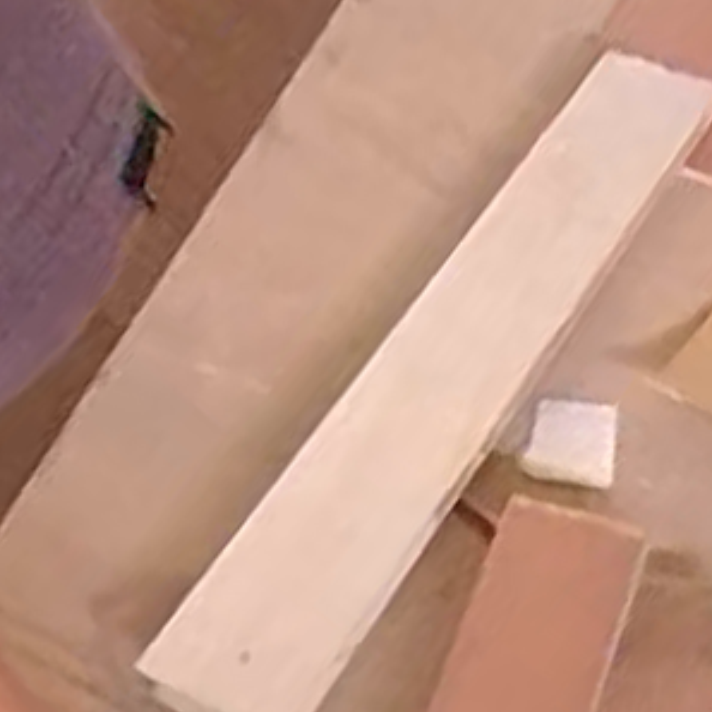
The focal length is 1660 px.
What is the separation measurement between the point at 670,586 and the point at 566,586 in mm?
42

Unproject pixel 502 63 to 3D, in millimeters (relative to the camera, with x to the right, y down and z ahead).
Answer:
(79, -158, 899)

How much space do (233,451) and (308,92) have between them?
216 mm

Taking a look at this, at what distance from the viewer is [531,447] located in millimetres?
725

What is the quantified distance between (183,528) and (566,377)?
18.8 cm

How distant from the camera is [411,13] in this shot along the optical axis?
92.4 cm

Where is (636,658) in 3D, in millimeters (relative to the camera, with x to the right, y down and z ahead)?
(109, 118, 642)

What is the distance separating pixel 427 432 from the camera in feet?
2.346

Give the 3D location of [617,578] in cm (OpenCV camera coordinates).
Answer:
(10.4, 8.9, 65.6)

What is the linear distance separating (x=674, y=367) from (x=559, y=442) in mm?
65

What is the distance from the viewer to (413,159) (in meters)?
0.838

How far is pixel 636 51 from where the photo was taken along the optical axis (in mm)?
890

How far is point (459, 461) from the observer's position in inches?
27.73

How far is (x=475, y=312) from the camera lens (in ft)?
2.462

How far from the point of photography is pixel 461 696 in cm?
62.9

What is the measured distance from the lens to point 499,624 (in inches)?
25.37

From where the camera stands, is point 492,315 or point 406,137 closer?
point 492,315

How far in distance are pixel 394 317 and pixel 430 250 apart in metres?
0.042
